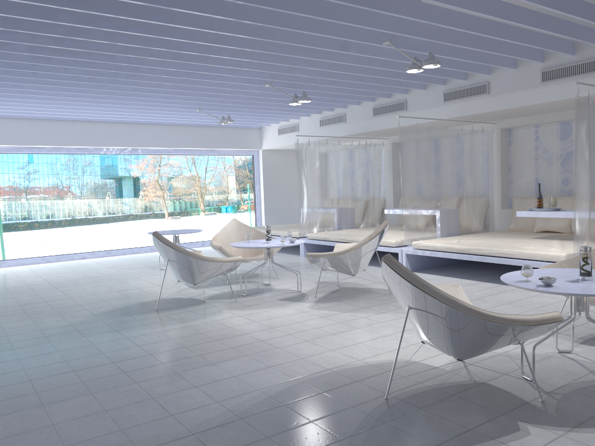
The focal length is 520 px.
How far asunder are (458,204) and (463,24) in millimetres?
3165

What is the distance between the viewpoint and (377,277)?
6.24 m

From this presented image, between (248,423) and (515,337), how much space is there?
134 centimetres

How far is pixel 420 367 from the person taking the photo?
10.3ft

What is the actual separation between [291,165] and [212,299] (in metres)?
6.62

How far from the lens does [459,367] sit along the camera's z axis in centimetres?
309

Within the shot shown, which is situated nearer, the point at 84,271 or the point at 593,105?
the point at 593,105

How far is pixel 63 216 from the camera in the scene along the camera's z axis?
10557mm

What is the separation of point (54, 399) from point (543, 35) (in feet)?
17.7

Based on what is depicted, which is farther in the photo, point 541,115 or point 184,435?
point 541,115

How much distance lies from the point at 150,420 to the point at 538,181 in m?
6.54

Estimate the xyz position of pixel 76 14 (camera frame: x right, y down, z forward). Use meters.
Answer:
(-1.72, -1.63, 4.03)

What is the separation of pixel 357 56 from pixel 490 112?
209 centimetres

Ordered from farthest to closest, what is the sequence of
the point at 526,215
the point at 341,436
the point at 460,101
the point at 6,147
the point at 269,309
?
the point at 6,147, the point at 460,101, the point at 526,215, the point at 269,309, the point at 341,436

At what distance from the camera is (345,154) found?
889cm

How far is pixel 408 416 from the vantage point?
247 cm

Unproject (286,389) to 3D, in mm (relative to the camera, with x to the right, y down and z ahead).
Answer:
(-60, 924, 2860)

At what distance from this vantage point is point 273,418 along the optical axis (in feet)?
8.19

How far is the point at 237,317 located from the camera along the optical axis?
4.55m

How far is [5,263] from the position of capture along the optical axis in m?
8.54

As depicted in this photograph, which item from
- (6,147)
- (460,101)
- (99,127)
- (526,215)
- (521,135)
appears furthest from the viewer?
(99,127)

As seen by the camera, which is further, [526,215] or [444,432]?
[526,215]

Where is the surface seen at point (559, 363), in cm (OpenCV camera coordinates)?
(158, 85, 309)
